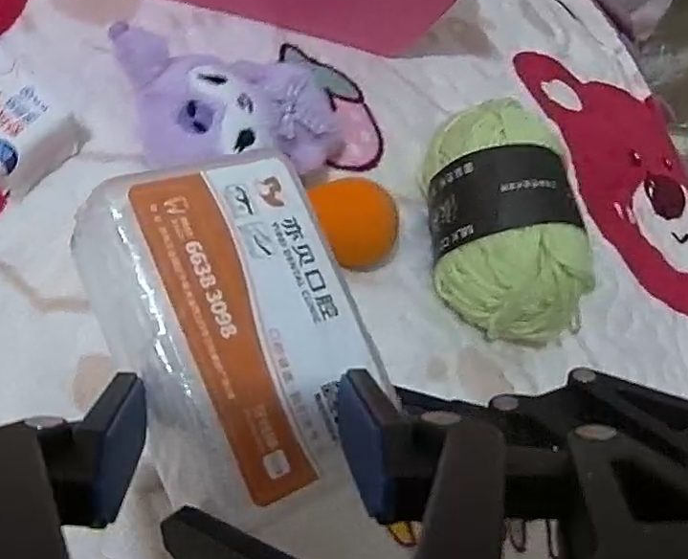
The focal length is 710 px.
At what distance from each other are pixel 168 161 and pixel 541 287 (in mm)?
175

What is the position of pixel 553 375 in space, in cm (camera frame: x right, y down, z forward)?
(11.5, 5.3, 37.8)

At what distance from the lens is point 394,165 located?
384mm

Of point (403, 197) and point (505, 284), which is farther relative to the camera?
point (403, 197)

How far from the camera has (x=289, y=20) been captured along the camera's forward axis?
1.245 feet

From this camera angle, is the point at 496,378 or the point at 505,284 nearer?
the point at 505,284

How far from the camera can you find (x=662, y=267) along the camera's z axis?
0.49 metres

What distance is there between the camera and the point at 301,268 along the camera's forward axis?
0.562 feet

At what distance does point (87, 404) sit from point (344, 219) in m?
0.14

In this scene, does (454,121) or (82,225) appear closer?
(82,225)

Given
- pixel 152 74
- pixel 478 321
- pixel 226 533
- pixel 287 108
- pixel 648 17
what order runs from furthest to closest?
pixel 648 17
pixel 478 321
pixel 287 108
pixel 152 74
pixel 226 533

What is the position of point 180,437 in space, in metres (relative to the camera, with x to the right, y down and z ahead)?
(-0.035, 0.035, 0.151)

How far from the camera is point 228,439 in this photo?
5.87 inches

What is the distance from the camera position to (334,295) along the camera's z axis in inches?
6.82

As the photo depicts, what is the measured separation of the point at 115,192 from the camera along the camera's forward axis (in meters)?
0.15

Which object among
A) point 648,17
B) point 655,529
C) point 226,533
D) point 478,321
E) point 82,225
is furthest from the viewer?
point 648,17

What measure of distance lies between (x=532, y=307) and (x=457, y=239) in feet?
0.16

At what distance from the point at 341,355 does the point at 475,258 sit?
0.577ft

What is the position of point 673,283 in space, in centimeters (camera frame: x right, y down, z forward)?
(24.3, 0.7, 48.7)

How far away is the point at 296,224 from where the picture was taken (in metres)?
0.17

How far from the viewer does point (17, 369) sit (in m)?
0.23

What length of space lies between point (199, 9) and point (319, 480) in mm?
285

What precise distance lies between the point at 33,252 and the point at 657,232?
43.4cm
